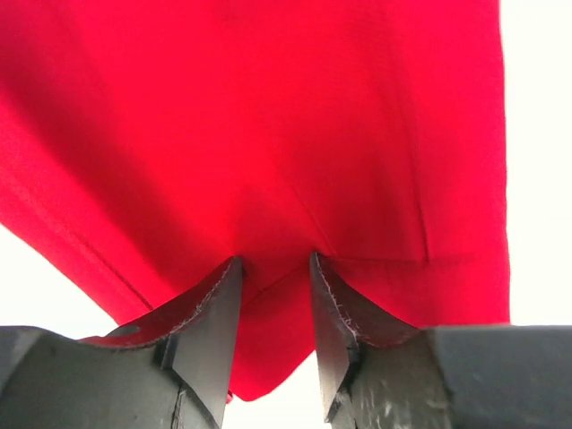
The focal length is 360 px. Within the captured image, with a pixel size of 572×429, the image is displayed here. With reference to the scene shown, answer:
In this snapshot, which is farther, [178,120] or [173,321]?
[178,120]

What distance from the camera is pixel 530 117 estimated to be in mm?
122

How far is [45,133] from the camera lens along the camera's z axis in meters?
0.14

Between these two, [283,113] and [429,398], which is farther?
[283,113]

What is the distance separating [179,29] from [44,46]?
53mm

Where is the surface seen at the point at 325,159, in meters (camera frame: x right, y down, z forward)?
(0.016, -0.021, 0.139)

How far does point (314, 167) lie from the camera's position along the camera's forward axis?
0.14 meters

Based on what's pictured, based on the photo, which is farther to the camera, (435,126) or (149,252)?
(149,252)

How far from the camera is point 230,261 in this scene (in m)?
0.13

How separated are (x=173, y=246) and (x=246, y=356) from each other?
6.2 cm

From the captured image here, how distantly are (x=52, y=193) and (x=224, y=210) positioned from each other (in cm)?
7.4

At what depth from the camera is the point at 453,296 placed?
14.8 cm

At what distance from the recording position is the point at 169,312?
0.285ft

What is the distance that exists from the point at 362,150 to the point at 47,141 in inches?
5.05

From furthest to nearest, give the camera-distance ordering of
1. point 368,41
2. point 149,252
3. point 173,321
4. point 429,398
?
1. point 149,252
2. point 368,41
3. point 173,321
4. point 429,398

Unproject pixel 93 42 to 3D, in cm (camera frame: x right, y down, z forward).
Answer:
(-7.2, -6.5, 13.3)

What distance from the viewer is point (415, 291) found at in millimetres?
148

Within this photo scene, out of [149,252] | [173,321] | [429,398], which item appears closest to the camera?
[429,398]

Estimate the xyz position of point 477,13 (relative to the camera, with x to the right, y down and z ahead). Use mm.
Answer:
(59, -62, 108)

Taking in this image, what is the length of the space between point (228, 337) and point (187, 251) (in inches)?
2.50

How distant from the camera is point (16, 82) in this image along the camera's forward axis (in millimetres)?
136

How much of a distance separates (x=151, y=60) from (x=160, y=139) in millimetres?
30

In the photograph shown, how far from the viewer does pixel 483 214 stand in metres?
0.14
